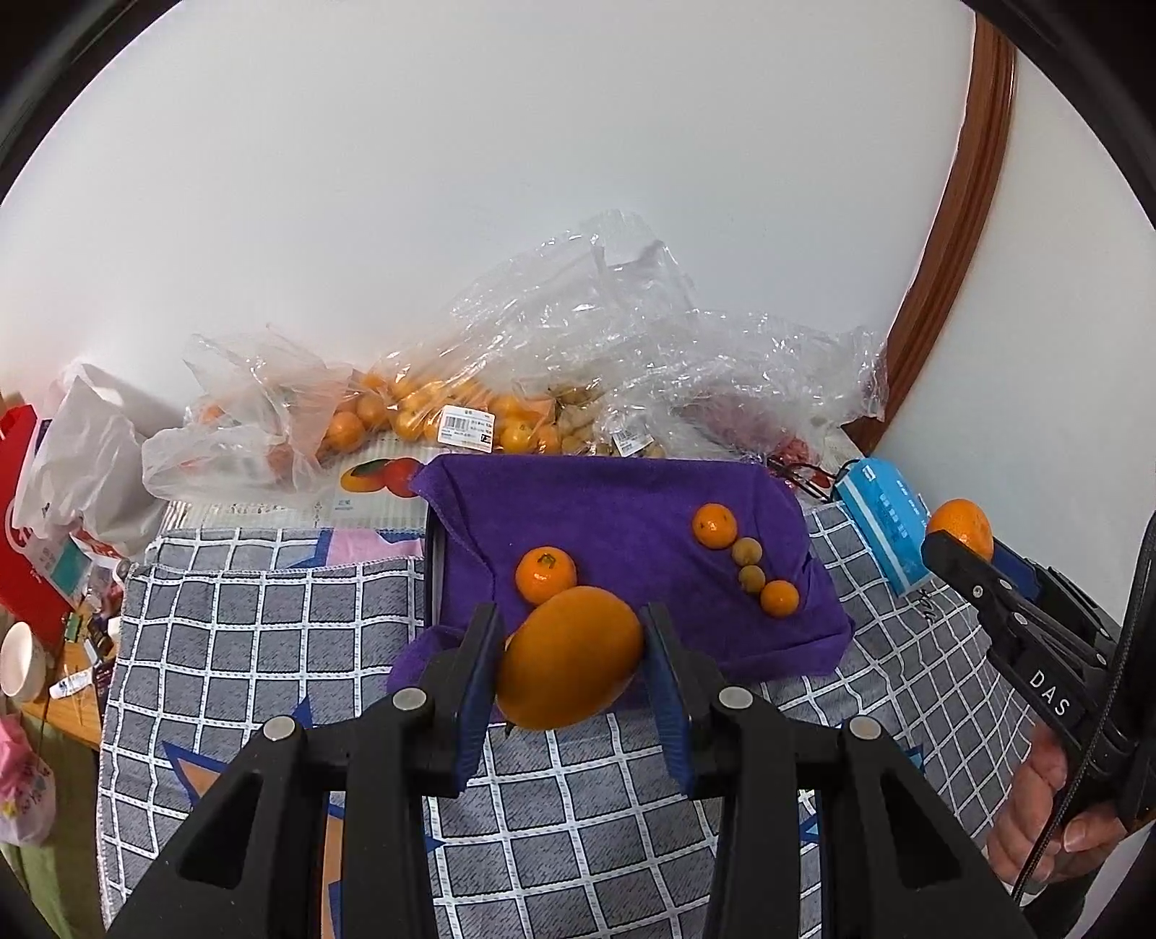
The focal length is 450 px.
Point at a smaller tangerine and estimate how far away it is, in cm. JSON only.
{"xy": [714, 526], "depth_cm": 37.2}
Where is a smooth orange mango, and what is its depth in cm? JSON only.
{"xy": [570, 655], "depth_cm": 10.0}
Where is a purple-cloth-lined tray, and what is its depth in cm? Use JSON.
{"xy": [636, 506], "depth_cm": 40.2}
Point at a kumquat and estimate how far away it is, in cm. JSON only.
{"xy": [779, 596], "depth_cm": 33.2}
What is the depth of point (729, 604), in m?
0.349
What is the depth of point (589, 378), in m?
0.430
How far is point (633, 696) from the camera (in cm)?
26.5
